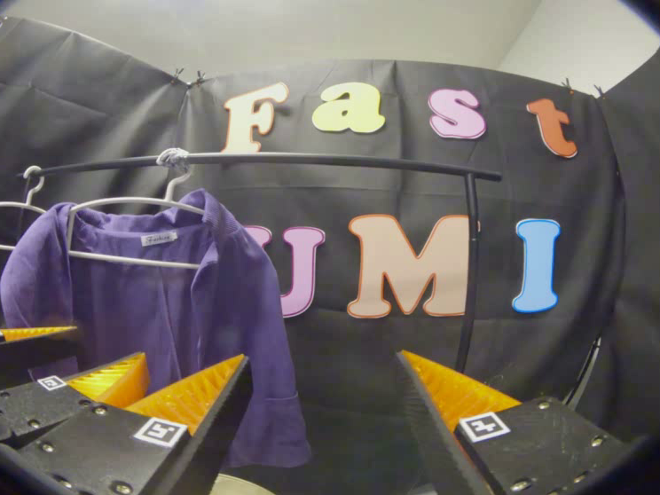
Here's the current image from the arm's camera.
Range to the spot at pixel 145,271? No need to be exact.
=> 34 centimetres, roughly.
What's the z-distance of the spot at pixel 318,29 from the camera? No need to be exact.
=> 126 centimetres or so.
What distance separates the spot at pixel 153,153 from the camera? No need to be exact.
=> Close to 84 centimetres.
